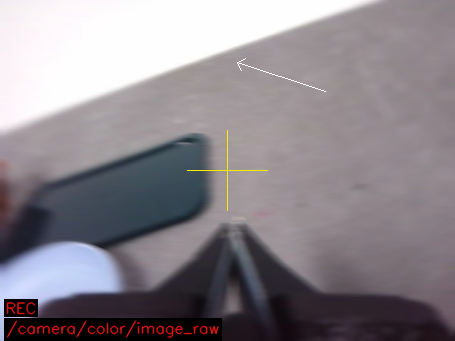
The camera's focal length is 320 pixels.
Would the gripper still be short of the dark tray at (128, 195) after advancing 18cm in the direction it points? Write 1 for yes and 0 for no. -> 1
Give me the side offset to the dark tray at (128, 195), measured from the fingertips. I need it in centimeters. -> left 13
